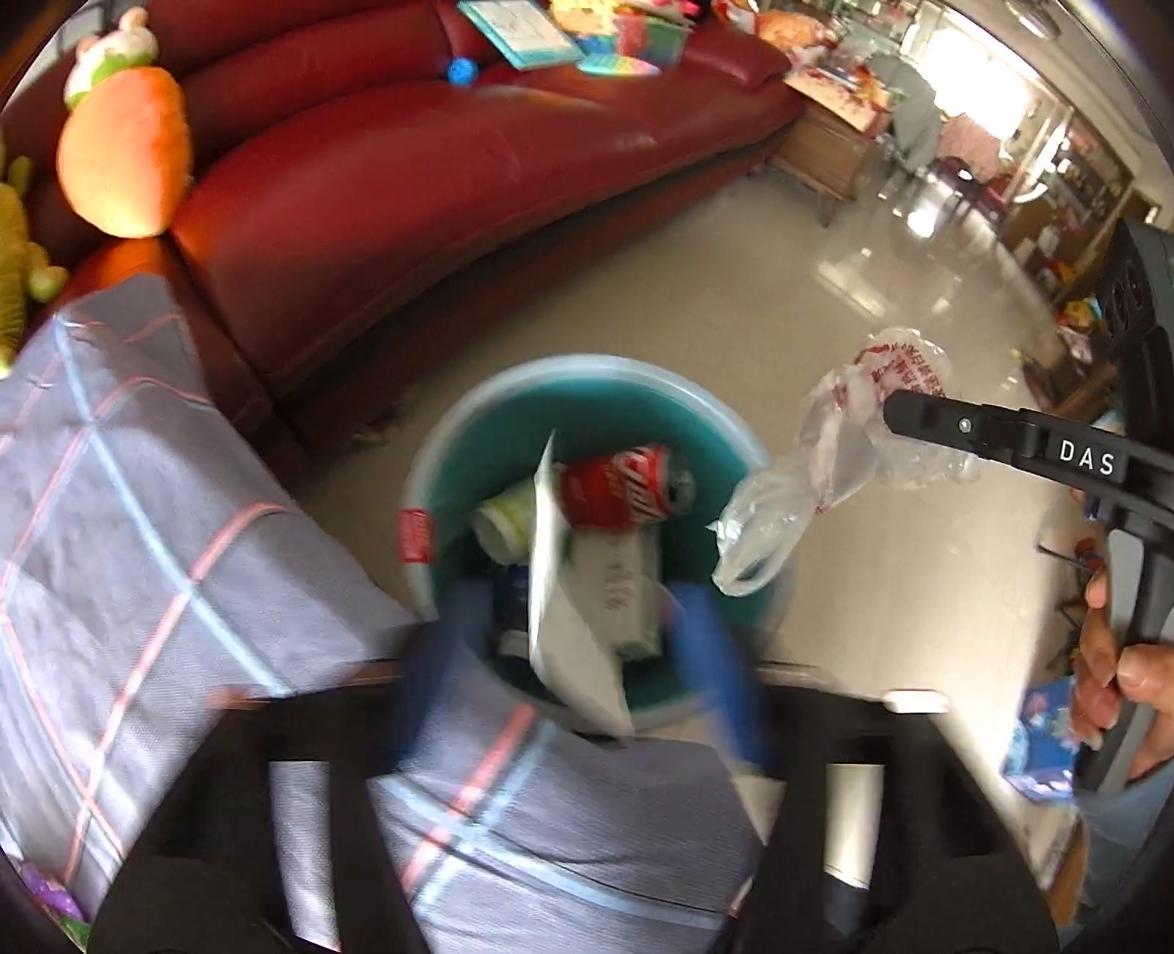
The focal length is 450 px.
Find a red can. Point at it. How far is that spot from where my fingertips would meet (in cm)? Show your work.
Where the fingertips would meet: pixel (573, 595), depth ≈ 13.1 cm
Red can: pixel (642, 485), depth ≈ 31.2 cm
Forward = object depth − fingertip depth = 31.2 − 13.1 = 18.1 cm
Right of the fingertips ≈ 4.7 cm
Down from the fingertips ≈ -3.0 cm
Total distance = √(forward² + right² + down²) = √(18.1² + 4.7² + (-3.0)²) = 18.9 cm
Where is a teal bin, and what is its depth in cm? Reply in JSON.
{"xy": [601, 402], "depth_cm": 31.8}
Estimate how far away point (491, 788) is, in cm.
13.3
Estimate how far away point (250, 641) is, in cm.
14.0
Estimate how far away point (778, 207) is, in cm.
134.2
